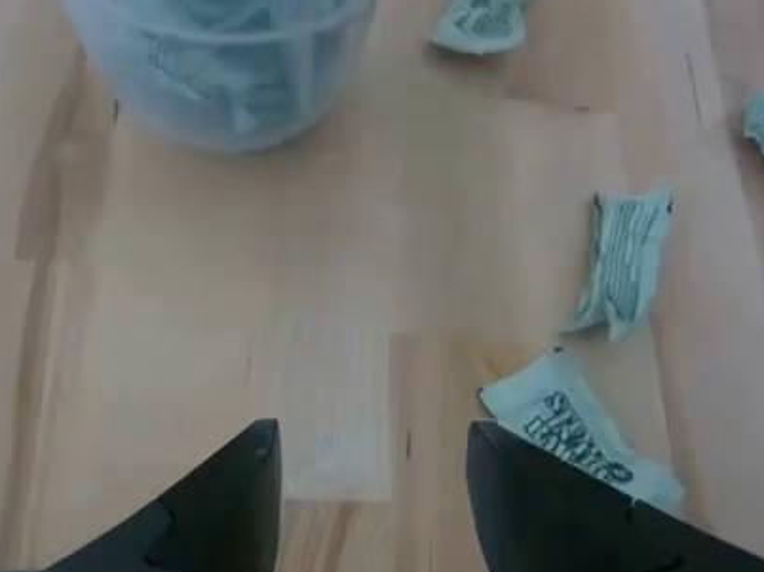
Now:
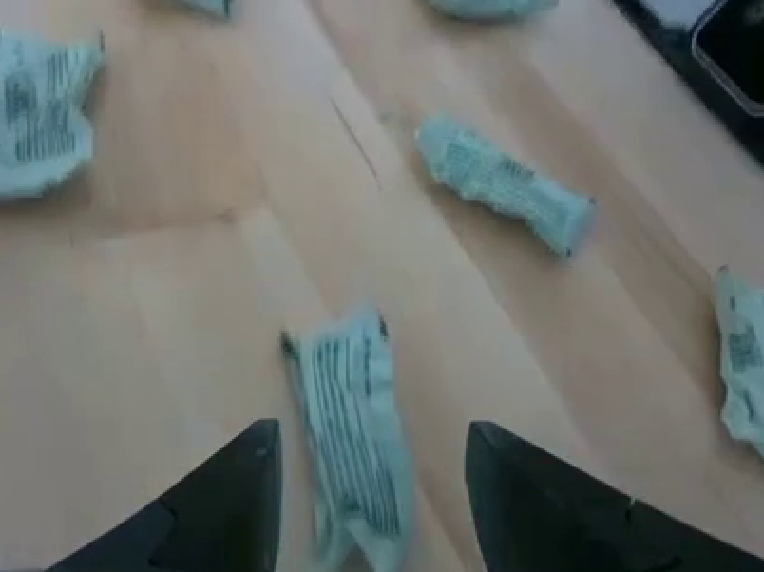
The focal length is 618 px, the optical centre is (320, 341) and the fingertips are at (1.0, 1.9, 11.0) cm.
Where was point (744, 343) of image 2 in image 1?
out of view
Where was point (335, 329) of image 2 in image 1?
[635, 199]
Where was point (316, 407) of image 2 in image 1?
[606, 238]
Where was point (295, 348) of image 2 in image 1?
[601, 204]
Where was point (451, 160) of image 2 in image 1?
out of view
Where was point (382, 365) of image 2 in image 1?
[659, 229]
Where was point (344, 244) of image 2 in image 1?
[658, 154]
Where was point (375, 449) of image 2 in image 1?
[636, 272]
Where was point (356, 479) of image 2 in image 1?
[618, 282]
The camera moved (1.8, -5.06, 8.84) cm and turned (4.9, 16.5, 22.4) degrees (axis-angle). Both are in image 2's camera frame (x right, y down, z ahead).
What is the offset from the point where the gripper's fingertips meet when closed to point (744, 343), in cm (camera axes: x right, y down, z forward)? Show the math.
In image 1: out of view, so can't triangulate
Depth ~ 17.1 cm
Right of the camera ~ 11.9 cm
Down from the camera ~ 0.0 cm
From the fingertips = (right, down, depth) - fingertips = (11.9, 0.0, 17.1) - (1.0, 1.9, 11.0) = (10.9, -1.9, 6.1) cm
Between the fingers? no
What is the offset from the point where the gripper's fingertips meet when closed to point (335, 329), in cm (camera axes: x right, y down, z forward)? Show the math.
In image 1: (635, 199)
Lens distortion: small
Without the rotation = (635, 199) rotated by (-4.9, -16.5, -22.4) degrees = (377, 197)
Parallax in y = 197 - 329 = -132 px
Pixels from centre = 197 - 341 = -144 px
Depth = (focal length * move down - pixels from centre * move ahead) / parallax = (618 * (-5.06) - (-144) * 8.84) / (-132) = (-3127.08 - (-1272.96)) / (-132) = -1854.12 / (-132) = 14.0 cm
Right of the camera = (x - centre x) * depth / focal length = (335 - 320) * 14.0 / 618 = 0.3 cm
Down from the camera = (y - centre y) * depth / focal length = (329 - 341) * 14.0 / 618 = -0.3 cm
From the fingertips = (right, down, depth) - fingertips = (0.3, -0.3, 14.0) - (1.0, 1.9, 11.0) = (-0.7, -2.2, 3.0) cm
Between the fingers? no
